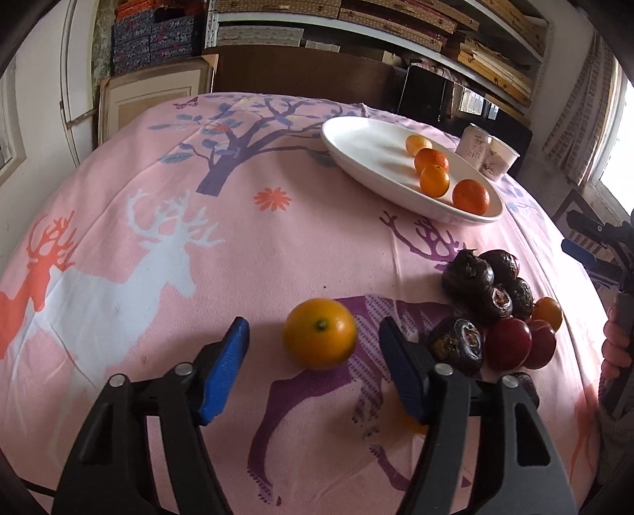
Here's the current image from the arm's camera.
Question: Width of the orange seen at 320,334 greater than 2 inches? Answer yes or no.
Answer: no

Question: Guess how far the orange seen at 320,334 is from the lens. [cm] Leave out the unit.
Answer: 10.4

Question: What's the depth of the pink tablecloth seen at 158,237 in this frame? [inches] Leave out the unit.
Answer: 6.1

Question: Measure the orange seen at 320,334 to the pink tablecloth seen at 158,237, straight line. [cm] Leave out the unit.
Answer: 13.9

